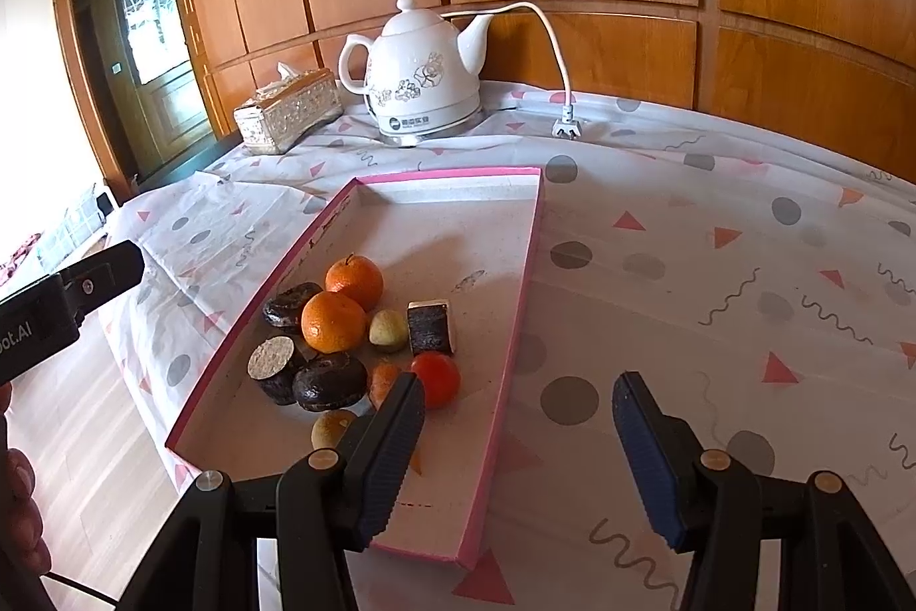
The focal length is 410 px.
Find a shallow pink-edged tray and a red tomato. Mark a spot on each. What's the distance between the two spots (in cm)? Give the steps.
Shallow pink-edged tray: pixel (451, 233), depth ≈ 32.6 cm
Red tomato: pixel (440, 377), depth ≈ 19.7 cm
Difference in the image plane ≈ 8.4 cm
Depth difference = 32.6 - 19.7 = 12.9 cm
Distance = sqrt(difference in the image plane^2 + depth difference^2) = sqrt(8.4^2 + 12.9^2) = 15.4 cm
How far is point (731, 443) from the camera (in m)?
0.178
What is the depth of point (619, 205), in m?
0.345
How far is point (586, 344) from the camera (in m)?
0.237
